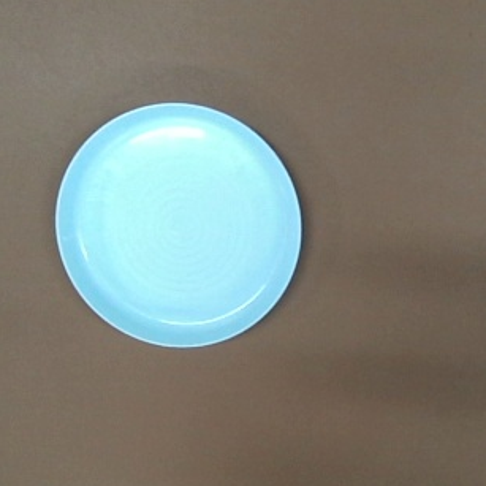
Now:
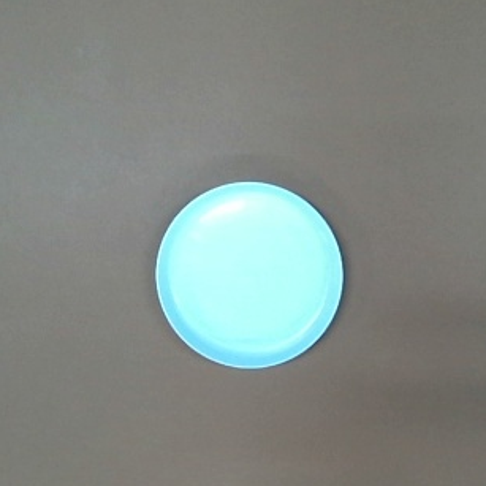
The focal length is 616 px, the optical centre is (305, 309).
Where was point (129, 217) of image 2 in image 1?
[26, 132]
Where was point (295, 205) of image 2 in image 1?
[248, 142]
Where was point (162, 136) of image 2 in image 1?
[79, 26]
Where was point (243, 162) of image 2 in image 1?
[186, 76]
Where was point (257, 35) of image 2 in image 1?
out of view
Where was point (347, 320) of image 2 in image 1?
[300, 299]
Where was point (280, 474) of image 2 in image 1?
[198, 475]
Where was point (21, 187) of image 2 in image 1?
out of view
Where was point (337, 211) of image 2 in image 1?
[304, 158]
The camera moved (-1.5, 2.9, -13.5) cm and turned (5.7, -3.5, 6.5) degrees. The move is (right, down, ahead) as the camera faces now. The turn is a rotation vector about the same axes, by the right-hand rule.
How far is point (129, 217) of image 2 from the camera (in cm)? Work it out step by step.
In image 1: (26, 132)
Lens distortion: small
Corrected for the turn = (26, 132) rotated by (-5.7, 3.5, -6.5) degrees = (61, 229)
Shift in x = 61 - 129 = -68 px
Pixels from centre = 61 - 305 = -244 px
Depth = (focal length × move right - pixels from centre × move ahead) / shift = (616 × (-1.5) - (-244) × (-13.5)) / (-68) = (-924 - 3294) / (-68) = -4218 / (-68) = 62.0 cm
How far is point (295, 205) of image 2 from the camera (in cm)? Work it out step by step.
In image 1: (248, 142)
Lens distortion: small
Corrected for the turn = (248, 142) rotated by (-5.7, 3.5, -6.5) degrees = (272, 212)
Shift in x = 272 - 295 = -23 px
Pixels from centre = 272 - 305 = -33 px
Depth = (focal length × move right - pixels from centre × move ahead) / shift = (616 × (-1.5) - (-33) × (-13.5)) / (-23) = (-924 - 445.5) / (-23) = -1369.5 / (-23) = 59.5 cm
